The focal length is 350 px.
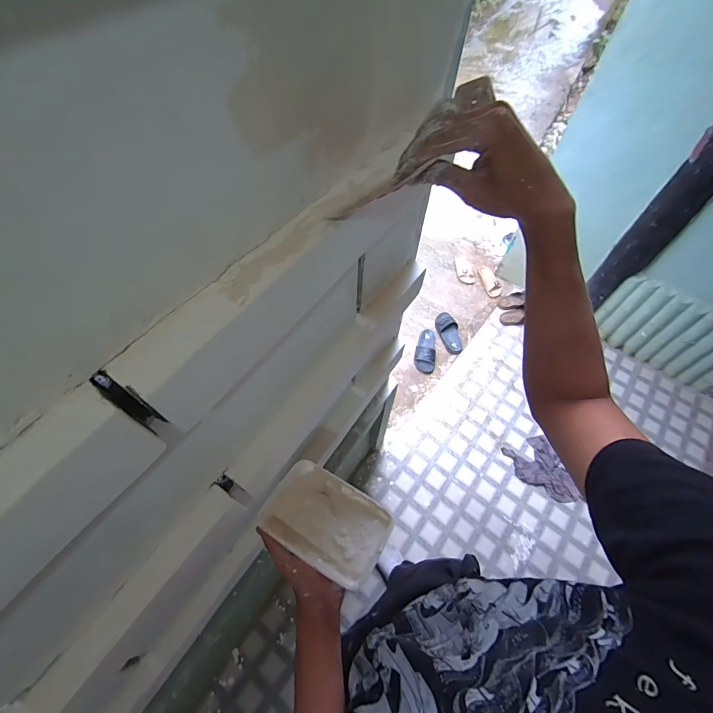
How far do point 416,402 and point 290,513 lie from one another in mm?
1290

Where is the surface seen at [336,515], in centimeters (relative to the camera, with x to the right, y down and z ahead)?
(-3.0, 23.5, 52.2)

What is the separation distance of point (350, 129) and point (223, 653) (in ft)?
5.016

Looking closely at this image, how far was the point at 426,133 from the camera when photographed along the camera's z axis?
283 mm

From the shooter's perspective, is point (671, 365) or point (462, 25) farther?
point (671, 365)

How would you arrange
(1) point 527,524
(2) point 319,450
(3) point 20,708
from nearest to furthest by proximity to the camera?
(3) point 20,708
(2) point 319,450
(1) point 527,524

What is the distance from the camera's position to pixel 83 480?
0.248 m

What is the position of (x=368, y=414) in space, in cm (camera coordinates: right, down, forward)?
(3.9, 18.6, 113.6)

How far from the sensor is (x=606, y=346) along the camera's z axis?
1.901 metres

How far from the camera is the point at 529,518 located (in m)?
1.452

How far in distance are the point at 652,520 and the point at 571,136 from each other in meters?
1.753

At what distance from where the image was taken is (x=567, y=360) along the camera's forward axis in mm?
378

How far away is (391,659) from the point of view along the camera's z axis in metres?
0.370

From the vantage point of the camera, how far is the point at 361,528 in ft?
1.650

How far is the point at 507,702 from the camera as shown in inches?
9.35

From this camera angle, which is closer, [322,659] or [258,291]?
[258,291]

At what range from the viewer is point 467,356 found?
6.327 feet

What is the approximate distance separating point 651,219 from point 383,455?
1471 mm

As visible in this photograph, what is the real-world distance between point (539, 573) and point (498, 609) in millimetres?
1287

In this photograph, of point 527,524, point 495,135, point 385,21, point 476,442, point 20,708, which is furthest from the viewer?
point 476,442

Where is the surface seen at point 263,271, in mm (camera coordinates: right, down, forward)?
(-80, -73, 305)

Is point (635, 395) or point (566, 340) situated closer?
point (566, 340)

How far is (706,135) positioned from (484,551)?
5.431ft
